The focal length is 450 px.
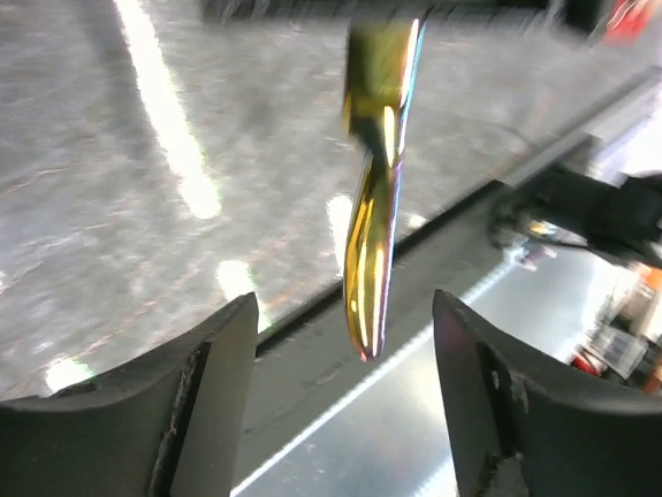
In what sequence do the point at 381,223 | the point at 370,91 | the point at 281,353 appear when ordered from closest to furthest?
the point at 370,91
the point at 381,223
the point at 281,353

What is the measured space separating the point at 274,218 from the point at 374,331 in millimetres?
132

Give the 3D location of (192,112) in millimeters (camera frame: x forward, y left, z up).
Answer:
(227, 69, 68)

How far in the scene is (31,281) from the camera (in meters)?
0.215

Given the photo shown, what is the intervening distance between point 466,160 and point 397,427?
32.8cm

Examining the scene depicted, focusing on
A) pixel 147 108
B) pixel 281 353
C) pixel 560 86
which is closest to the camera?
pixel 147 108

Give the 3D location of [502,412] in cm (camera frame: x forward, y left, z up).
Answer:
(8.2, -3.2, -3.0)

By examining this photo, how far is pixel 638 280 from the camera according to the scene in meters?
1.053

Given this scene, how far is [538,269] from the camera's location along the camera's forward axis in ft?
2.010

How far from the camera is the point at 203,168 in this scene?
0.244 meters

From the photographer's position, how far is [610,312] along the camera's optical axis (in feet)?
3.354

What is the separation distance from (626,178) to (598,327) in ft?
2.114

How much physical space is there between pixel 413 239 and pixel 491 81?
149 millimetres

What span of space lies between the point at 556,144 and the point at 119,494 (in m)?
0.533

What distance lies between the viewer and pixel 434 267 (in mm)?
434

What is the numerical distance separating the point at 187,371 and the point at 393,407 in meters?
0.462

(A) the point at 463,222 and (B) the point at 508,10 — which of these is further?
(A) the point at 463,222

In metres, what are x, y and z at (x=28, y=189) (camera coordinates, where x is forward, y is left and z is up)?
(0.198, 0.130, 0.026)

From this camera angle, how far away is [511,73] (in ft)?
1.254

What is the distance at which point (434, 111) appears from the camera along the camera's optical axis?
33.9 cm

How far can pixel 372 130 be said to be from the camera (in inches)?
5.19

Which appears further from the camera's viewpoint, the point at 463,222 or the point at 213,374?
the point at 463,222
